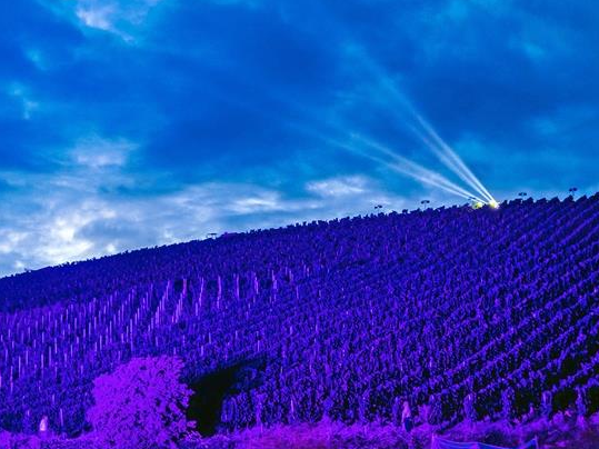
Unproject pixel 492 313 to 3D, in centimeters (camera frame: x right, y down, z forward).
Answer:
(963, 446, 6616)

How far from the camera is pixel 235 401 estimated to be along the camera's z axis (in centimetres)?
6348

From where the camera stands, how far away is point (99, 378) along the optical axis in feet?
206

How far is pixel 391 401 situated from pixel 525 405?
6.09m

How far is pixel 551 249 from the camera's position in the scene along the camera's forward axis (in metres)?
76.0

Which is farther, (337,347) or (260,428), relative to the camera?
(337,347)

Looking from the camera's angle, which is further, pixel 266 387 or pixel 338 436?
pixel 266 387

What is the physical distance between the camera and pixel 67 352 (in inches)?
3025

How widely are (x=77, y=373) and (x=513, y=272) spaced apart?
24.3 m

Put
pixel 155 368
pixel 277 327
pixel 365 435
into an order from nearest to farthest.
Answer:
1. pixel 365 435
2. pixel 155 368
3. pixel 277 327

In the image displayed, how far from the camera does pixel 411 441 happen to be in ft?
157

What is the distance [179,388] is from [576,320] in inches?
754

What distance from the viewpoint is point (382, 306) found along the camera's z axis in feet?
236

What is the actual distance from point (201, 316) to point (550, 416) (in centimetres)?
2976

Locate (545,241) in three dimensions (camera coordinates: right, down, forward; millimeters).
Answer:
(14436, 1018, 78147)

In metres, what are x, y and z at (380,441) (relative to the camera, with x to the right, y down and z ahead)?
(2.94, 7.87, 48.08)

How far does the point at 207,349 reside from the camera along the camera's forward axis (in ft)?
233

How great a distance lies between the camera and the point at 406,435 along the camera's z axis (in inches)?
1919

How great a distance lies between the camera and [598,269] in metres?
70.3

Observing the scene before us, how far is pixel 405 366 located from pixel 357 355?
3.76m

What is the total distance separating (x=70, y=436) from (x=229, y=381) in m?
8.31

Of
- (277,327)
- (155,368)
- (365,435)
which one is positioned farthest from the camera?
(277,327)
